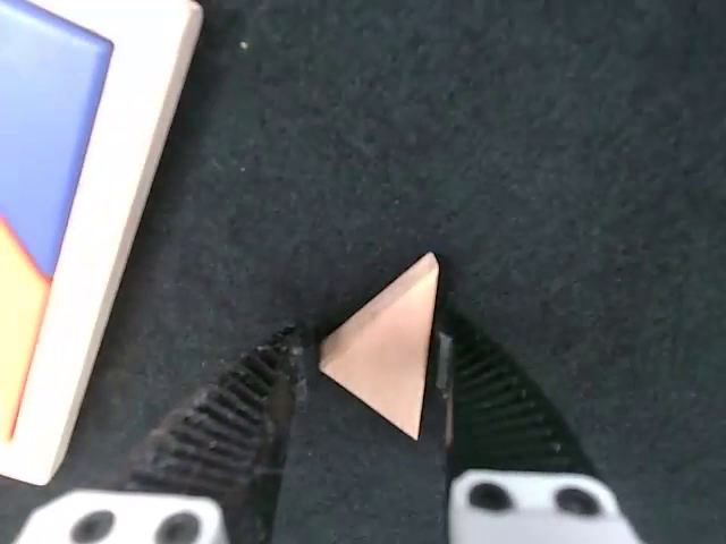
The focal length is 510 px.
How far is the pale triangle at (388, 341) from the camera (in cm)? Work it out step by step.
Physical size ≈ 2.4 cm
Edge pixels: (331, 334), (427, 346)
Size in the image = √((427 - 331)² + (346 - 334)²) = 97 px
Depth = focal length × physical size / size in the image = 510 × 2.4 / 97 = 12.6 cm
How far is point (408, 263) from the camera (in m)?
0.12
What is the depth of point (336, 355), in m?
0.12
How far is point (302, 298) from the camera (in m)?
0.12
